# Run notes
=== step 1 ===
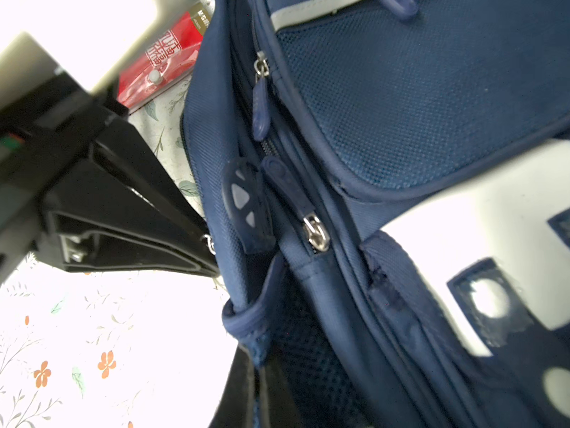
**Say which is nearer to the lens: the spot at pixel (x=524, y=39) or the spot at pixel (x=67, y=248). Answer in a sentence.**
In the depth comparison of the spot at pixel (x=524, y=39) and the spot at pixel (x=67, y=248), the closer one is the spot at pixel (x=67, y=248).

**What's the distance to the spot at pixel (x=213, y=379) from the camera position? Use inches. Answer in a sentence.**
The estimated depth of the spot at pixel (x=213, y=379) from the camera is 7.0 inches.

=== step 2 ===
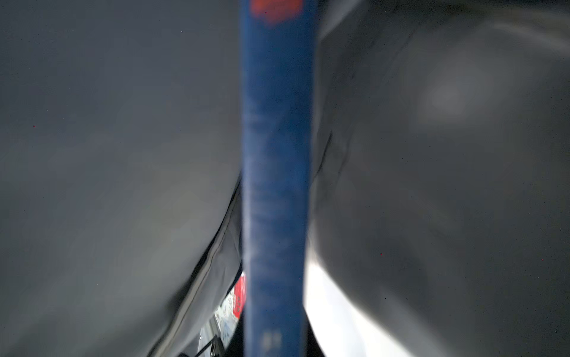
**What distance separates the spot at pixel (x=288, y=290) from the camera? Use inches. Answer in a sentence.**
The spot at pixel (x=288, y=290) is at a depth of 2.3 inches.

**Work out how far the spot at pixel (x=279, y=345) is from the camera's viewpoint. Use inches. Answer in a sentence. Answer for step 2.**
From where the picture was taken, the spot at pixel (x=279, y=345) is about 2.2 inches away.

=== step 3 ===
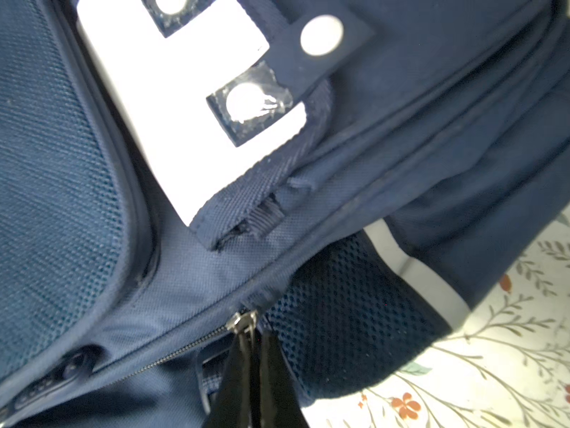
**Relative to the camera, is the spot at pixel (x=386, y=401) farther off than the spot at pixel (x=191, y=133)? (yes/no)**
yes

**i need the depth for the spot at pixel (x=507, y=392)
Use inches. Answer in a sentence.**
Judging by eye, the spot at pixel (x=507, y=392) is 6.3 inches from the camera.

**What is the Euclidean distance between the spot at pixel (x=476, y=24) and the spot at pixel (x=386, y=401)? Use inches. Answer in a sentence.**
The distance separating the spot at pixel (x=476, y=24) and the spot at pixel (x=386, y=401) is roughly 7.5 inches.

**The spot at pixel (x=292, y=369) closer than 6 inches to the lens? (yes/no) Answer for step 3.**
yes

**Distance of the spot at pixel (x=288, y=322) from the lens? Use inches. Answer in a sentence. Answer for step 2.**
The distance between the lens and the spot at pixel (x=288, y=322) is 2.2 inches.

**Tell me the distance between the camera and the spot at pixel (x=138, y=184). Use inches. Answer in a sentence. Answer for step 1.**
The range from the camera to the spot at pixel (x=138, y=184) is 4.0 inches.

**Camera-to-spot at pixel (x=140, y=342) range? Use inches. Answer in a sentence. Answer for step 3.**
The distance between the lens and the spot at pixel (x=140, y=342) is 3.4 inches.

